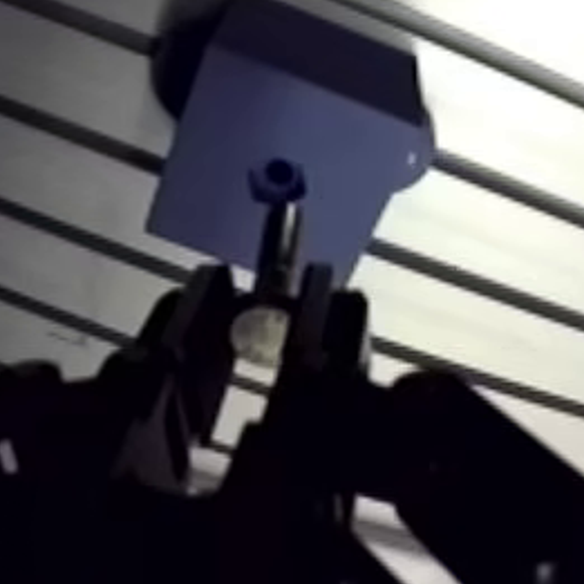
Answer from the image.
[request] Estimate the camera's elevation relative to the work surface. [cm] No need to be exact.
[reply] 32 cm.
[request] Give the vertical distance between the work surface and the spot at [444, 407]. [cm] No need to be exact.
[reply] 23 cm.
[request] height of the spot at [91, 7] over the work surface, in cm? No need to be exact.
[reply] 0 cm.
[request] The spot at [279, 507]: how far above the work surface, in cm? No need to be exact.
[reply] 25 cm.
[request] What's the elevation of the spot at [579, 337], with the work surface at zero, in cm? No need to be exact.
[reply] 0 cm.
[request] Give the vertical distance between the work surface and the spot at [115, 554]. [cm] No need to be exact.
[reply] 26 cm.
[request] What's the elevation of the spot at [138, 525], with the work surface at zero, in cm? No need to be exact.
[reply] 26 cm.
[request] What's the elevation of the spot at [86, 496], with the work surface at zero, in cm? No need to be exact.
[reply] 25 cm.
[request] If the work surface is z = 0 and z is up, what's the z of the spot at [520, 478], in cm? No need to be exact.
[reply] 24 cm.
